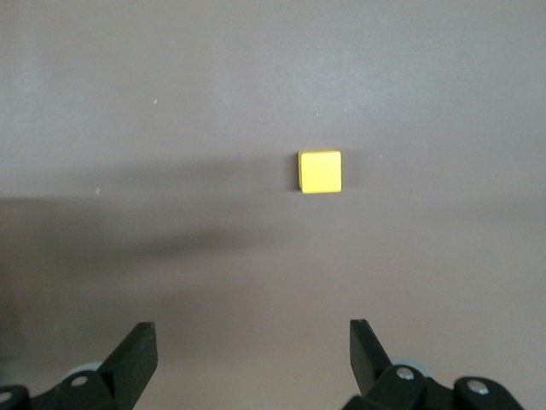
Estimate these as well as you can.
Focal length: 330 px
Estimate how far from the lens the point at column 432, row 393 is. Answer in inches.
About 4.0in from the camera.
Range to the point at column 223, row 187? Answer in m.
I'd estimate 0.461m.
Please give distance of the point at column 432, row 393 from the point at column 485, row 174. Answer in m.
Straight line: 0.445m.
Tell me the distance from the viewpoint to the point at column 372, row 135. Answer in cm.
About 44.5cm from the camera.
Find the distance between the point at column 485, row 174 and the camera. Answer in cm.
Around 45.7cm.
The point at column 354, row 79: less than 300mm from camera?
No
